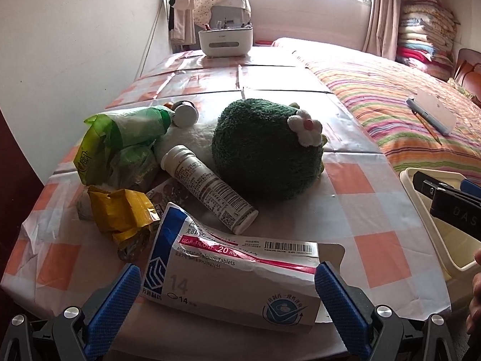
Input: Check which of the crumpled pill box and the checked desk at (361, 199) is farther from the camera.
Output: checked desk
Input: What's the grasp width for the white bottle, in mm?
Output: 27
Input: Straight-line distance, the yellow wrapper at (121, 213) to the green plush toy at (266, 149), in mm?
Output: 135
